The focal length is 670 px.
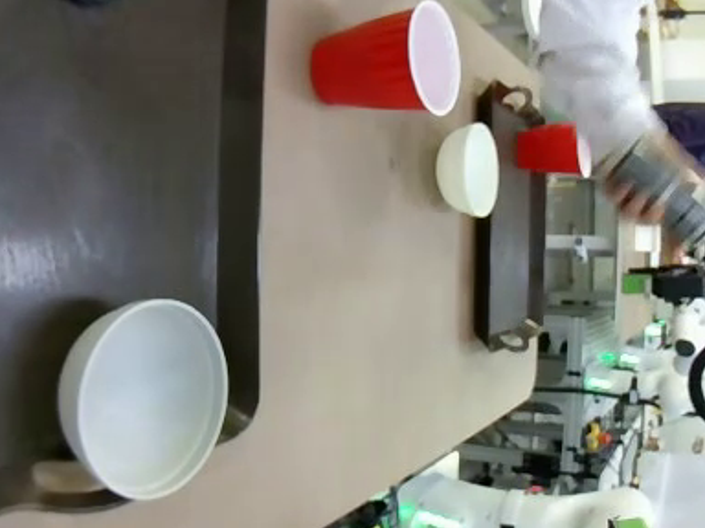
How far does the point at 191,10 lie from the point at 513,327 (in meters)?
0.73

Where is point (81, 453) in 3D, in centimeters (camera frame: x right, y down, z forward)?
(-14.5, 9.9, 32.4)

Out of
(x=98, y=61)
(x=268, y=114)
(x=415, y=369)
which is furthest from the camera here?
(x=415, y=369)

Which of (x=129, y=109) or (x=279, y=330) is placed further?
(x=279, y=330)

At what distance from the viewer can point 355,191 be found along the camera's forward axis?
0.64 metres

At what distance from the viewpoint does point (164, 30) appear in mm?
418

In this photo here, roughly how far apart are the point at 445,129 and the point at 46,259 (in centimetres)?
56.0

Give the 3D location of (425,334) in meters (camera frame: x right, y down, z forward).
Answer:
(0.086, 0.084, 0.785)

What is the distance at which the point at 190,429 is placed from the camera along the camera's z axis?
41.4cm

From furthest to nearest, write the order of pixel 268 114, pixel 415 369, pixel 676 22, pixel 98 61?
pixel 676 22 > pixel 415 369 > pixel 268 114 > pixel 98 61

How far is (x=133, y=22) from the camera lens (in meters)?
0.40

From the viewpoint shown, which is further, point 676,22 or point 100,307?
point 676,22

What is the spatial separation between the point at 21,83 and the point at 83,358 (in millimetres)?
155

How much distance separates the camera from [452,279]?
853mm

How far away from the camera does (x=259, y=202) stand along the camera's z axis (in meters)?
0.47

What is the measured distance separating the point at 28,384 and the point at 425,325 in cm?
51.4

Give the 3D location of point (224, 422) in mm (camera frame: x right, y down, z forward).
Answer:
(-92, 113, 463)

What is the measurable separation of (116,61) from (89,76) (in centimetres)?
2.5

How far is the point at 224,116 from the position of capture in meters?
0.47

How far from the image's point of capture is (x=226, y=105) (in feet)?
1.55

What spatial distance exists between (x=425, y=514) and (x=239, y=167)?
83.5 cm

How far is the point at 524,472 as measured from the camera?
10.668 ft

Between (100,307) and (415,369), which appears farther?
(415,369)
